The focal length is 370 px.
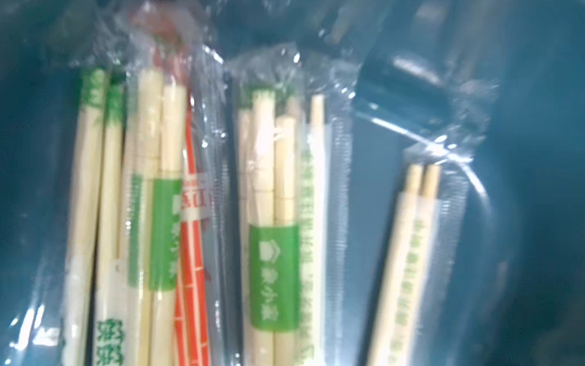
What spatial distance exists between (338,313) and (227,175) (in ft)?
0.17

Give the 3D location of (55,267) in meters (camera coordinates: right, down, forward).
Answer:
(-0.061, 0.021, 0.099)

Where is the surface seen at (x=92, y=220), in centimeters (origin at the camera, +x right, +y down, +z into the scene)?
(-4.9, 0.9, 9.4)

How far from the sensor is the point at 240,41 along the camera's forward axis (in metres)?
0.10

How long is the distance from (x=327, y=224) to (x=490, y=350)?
64 millimetres

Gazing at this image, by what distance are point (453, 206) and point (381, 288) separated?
3.2 centimetres

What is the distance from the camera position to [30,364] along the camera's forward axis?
10.4 centimetres

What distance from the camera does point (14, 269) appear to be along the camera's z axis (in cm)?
9.8

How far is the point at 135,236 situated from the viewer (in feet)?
0.30

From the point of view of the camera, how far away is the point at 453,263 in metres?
0.11

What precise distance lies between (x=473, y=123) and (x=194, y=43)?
72mm

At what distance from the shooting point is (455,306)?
116mm

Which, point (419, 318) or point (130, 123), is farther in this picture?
point (419, 318)

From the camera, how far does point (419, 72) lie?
92 mm

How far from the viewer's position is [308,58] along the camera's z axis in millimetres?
95

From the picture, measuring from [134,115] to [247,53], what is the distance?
0.098ft

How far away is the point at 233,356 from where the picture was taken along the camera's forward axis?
0.10 m

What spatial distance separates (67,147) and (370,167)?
0.08 meters

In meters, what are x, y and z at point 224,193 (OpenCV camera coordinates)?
(-0.018, 0.003, 0.099)
